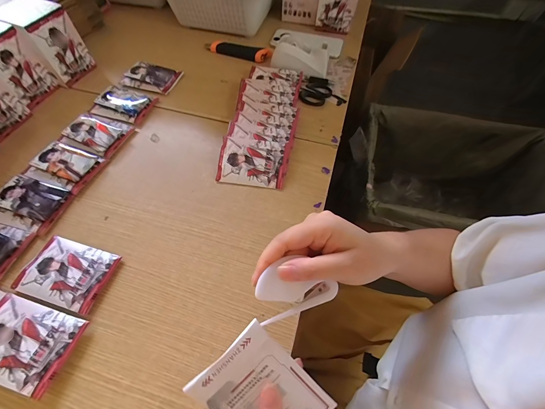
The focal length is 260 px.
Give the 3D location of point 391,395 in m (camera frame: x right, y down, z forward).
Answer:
(0.133, 0.212, 0.292)

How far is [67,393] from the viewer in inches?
10.56

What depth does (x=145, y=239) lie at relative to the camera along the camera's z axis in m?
0.36

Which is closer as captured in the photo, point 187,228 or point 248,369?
point 248,369

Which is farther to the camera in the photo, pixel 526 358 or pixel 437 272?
pixel 437 272

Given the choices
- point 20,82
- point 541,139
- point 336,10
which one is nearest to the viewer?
point 20,82

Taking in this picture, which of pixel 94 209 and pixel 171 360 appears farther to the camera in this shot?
pixel 94 209

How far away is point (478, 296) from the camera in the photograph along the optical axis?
0.918ft

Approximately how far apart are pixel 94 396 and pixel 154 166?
300mm

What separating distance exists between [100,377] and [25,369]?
69 mm

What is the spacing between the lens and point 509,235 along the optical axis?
0.29 meters

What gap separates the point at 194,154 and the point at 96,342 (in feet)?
0.94

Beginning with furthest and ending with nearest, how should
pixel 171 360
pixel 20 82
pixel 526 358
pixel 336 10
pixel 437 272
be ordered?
pixel 336 10
pixel 20 82
pixel 437 272
pixel 171 360
pixel 526 358

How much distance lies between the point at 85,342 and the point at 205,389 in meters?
0.18

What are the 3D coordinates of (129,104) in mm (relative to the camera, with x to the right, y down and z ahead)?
(-255, -179, 467)

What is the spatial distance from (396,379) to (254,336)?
20.9 cm

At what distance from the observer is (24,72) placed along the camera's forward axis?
458 millimetres

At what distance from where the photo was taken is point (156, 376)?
0.28 metres

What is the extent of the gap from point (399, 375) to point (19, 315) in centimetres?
42.9

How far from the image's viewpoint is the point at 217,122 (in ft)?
1.55

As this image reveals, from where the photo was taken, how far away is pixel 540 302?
0.719 ft

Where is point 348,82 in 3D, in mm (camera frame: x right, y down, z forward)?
(158, -255, 546)

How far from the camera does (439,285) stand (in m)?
0.33
